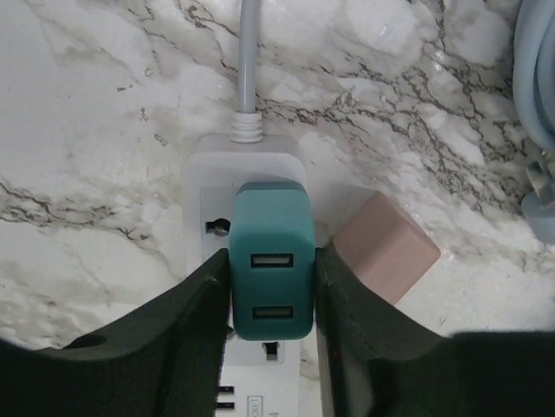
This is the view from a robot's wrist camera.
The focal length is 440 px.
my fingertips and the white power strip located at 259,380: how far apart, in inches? Around 3.3 inches to the white power strip located at 259,380.
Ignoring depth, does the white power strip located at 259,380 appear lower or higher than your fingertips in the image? The white power strip located at 259,380 is lower in the image.
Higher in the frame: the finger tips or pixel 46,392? In the frame, the finger tips appear higher than pixel 46,392.
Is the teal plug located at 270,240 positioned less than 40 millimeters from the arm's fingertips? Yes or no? Yes.
